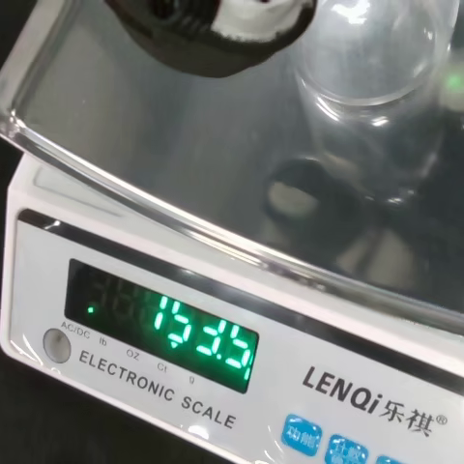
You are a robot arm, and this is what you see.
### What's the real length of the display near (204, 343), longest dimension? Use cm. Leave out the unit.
7.7

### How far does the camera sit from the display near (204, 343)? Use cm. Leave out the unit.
20.7

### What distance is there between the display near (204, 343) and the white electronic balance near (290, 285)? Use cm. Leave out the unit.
4.1

